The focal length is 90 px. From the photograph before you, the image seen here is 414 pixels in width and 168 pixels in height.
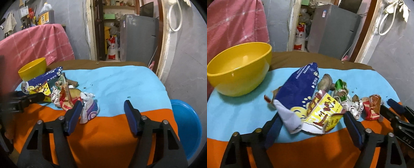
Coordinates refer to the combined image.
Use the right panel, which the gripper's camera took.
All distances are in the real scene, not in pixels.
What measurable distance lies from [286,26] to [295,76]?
545 millimetres

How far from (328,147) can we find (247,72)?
13.8 cm

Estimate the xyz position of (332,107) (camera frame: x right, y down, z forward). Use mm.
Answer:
(29, 31, 115)

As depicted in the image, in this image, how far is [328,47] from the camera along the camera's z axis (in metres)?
1.064

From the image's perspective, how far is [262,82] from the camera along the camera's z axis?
0.155 metres

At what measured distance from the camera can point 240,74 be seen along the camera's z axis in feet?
0.272

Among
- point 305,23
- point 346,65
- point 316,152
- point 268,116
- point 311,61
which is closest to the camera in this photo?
point 316,152

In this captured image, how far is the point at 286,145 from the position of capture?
0.085 meters

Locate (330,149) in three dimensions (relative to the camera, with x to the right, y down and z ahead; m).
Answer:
(0.024, 0.081, 0.086)

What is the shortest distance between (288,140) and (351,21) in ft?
4.148

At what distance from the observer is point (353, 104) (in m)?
0.131

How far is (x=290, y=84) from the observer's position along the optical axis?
0.118m

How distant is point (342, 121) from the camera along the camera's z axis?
0.412ft

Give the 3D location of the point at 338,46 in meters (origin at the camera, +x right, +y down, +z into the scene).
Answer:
(0.375, -0.506, 1.078)

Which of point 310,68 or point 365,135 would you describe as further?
point 310,68

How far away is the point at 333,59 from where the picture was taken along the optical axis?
262 mm

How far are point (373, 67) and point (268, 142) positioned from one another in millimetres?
1033

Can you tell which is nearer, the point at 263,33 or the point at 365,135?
the point at 365,135

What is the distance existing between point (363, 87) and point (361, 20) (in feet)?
3.844

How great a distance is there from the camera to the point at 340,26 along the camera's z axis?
0.873 m

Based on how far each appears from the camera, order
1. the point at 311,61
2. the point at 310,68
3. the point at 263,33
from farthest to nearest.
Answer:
the point at 263,33, the point at 311,61, the point at 310,68

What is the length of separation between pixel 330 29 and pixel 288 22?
0.590 meters

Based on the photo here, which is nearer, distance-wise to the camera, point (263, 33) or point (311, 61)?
point (311, 61)
